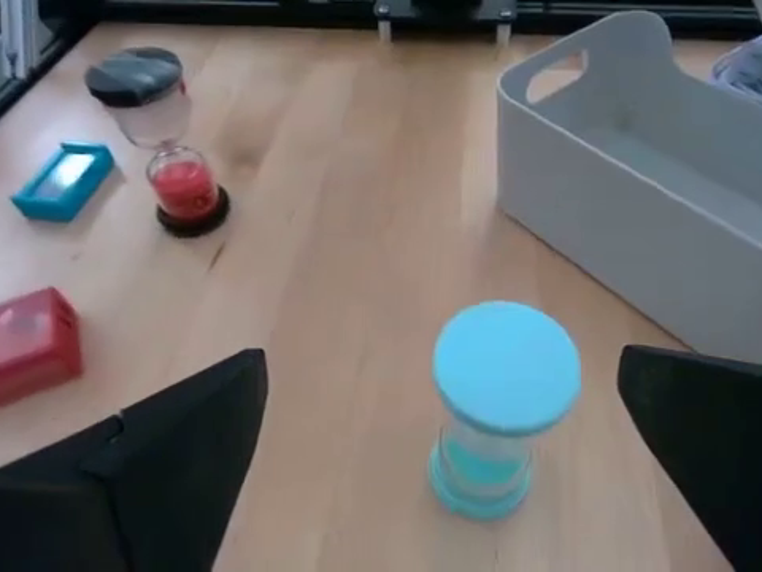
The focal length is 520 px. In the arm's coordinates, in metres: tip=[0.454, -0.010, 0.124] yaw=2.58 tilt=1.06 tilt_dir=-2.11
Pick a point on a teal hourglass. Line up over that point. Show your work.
Teal hourglass: at (502, 404)
Spot straight below the gripper: (438, 541)
Gap right in the image ≈ 0.017 m
Gap up in the image ≈ 0.012 m
Image right, in the arm's axes = (cos(yaw), sin(yaw)) = (cos(2.58), sin(2.58)) = (-0.846, 0.533)
Image up, in the arm's axes = (-sin(yaw), cos(yaw)) = (-0.533, -0.846)
Move = gap right × image right + gap up × image up = 0.017 × (-0.846, 0.533) + 0.012 × (-0.533, -0.846) = (-0.021, -0.001) m
Target = tip + move = (0.454, -0.010) + (-0.021, -0.001) = (0.433, -0.011) m
Length of the move = √((-0.021)² + (-0.001)²) = 0.021 m
Lined up already (within 0.02 m)? 0.021 ≥ 0.02, so no
